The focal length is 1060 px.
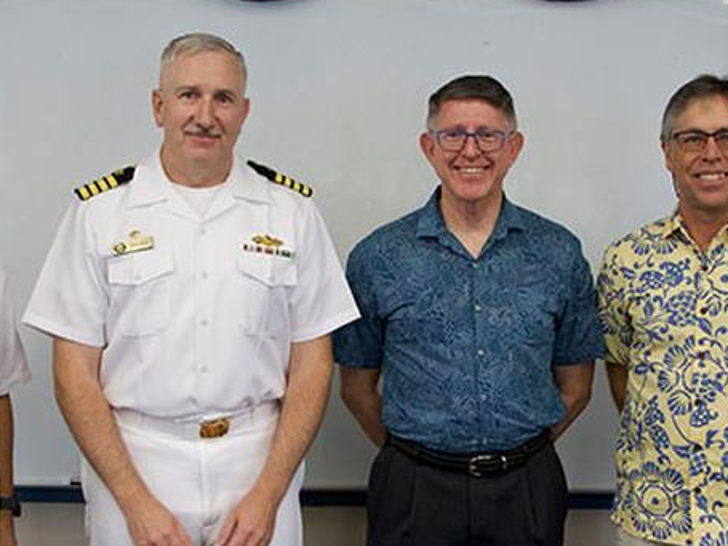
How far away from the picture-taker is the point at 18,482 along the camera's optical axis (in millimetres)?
2637

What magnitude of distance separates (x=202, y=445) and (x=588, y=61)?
1308 mm

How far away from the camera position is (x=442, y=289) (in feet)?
6.96

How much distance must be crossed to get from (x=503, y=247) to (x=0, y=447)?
1.10 meters

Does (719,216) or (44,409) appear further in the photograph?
(44,409)

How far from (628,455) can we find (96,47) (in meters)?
1.55

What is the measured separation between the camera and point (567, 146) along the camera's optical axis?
2.58m

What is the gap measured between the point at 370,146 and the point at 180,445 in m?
0.92

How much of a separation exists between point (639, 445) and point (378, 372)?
1.89 ft

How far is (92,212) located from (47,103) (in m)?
0.66

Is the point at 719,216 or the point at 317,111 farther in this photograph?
the point at 317,111

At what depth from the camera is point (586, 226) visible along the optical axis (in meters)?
2.59

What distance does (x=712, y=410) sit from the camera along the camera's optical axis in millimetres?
2040

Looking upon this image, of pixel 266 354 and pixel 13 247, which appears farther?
pixel 13 247

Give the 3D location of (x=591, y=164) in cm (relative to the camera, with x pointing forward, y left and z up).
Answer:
(258, -55, 26)

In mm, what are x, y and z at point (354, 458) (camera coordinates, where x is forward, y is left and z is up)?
(2600, 23, -460)

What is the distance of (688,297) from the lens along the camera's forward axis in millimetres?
2071

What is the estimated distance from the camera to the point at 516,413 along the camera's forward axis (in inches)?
82.9

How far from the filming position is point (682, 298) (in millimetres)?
2073

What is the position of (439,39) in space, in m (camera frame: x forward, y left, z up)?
(2.55, -0.18, 0.56)

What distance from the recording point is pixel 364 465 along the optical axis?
2601 mm
